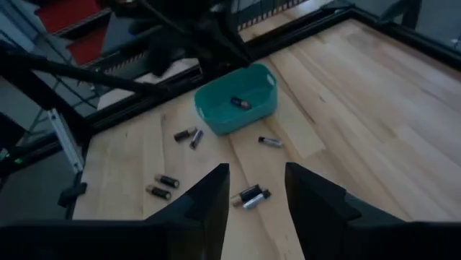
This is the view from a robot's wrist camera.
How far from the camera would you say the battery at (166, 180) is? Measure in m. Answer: I'd say 0.410 meters.
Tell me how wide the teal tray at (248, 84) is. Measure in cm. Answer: About 16.0 centimeters.
